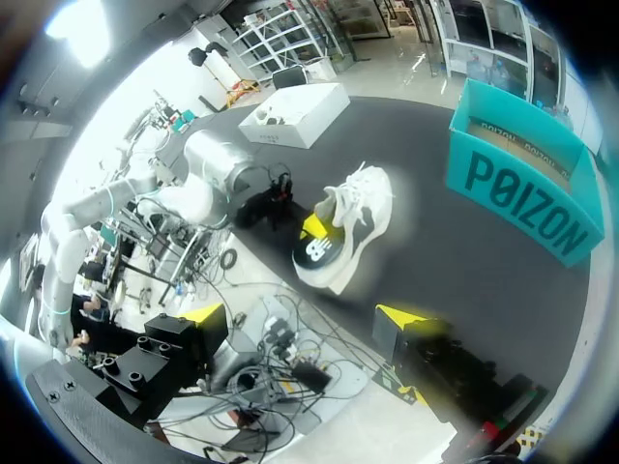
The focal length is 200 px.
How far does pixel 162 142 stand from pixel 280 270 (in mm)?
4032

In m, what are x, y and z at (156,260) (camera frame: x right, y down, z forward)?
(-1.534, 0.273, 1.737)

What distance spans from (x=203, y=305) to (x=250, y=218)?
5.384 ft

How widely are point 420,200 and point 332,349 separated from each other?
851 millimetres

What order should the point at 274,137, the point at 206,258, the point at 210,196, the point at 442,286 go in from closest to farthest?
the point at 442,286, the point at 210,196, the point at 274,137, the point at 206,258

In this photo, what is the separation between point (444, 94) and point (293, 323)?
268.9 centimetres

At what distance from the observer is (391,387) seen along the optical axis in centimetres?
75.6

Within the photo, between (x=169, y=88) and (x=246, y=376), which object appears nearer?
(x=246, y=376)

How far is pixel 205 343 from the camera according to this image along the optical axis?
8.2 centimetres

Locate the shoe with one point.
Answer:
(361, 214)

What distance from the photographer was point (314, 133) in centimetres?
60.9

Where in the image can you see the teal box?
(522,197)

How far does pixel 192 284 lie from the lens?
5.856ft

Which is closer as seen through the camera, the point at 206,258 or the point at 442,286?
the point at 442,286

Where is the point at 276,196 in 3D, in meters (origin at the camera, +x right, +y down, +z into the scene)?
(-0.044, -0.063, 0.337)

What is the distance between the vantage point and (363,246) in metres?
0.37

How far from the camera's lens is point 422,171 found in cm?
40.6

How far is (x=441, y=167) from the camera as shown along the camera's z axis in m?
0.39

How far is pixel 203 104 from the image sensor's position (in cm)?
372.3
